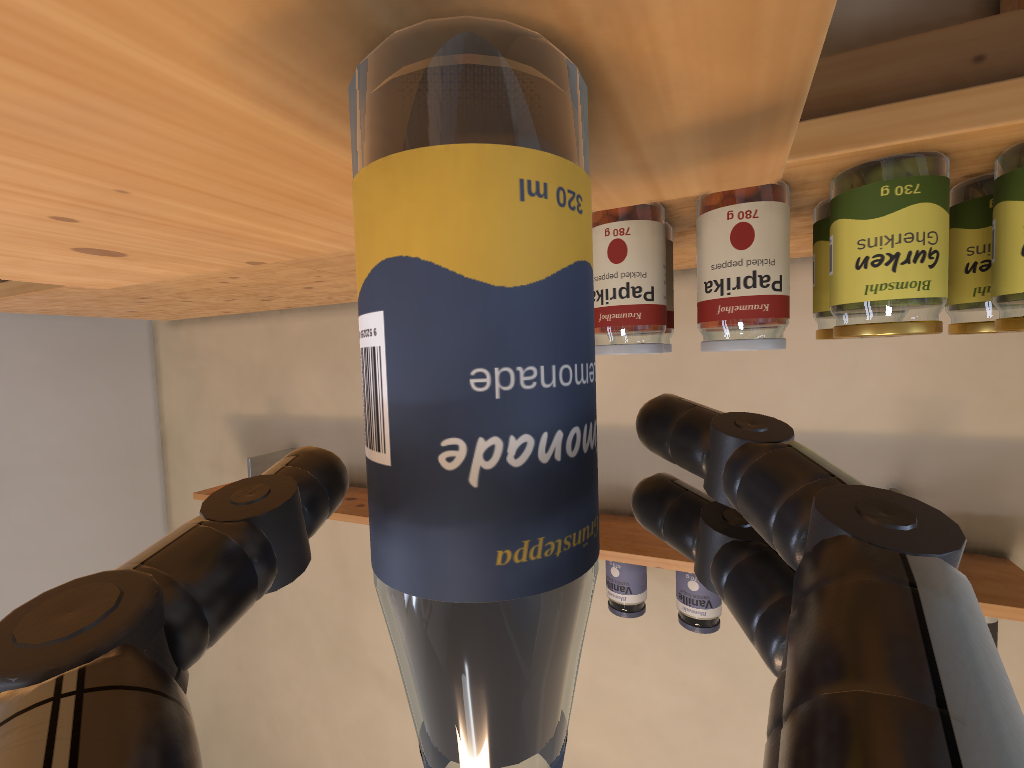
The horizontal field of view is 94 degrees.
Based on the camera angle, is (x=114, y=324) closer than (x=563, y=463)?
No

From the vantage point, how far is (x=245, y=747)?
169.2 centimetres

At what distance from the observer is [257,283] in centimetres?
98.6

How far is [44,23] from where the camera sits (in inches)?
3.64

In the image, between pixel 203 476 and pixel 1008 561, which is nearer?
pixel 1008 561

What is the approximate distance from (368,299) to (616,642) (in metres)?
1.20

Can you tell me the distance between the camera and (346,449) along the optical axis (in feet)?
4.60

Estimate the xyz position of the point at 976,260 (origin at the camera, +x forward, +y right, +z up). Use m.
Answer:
(0.488, 0.475, 0.126)

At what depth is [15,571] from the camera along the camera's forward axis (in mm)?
1414

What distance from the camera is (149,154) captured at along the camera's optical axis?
5.93 inches

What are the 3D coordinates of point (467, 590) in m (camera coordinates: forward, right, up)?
(0.097, -0.009, -0.042)

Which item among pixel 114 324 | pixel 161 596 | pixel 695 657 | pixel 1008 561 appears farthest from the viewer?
pixel 114 324

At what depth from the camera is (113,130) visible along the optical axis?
0.14 metres

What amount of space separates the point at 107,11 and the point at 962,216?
691 mm

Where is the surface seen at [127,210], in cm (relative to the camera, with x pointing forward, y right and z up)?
(20.3, -16.4, 7.4)

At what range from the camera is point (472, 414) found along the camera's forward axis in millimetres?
94

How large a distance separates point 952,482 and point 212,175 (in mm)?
1124

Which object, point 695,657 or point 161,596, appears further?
point 695,657

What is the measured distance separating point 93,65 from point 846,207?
54.5 centimetres

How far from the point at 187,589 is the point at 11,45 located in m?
0.12

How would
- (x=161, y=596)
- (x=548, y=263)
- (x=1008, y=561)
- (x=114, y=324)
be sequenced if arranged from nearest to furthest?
1. (x=161, y=596)
2. (x=548, y=263)
3. (x=1008, y=561)
4. (x=114, y=324)

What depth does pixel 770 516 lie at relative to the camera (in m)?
0.08

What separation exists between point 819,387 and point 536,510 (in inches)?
39.03
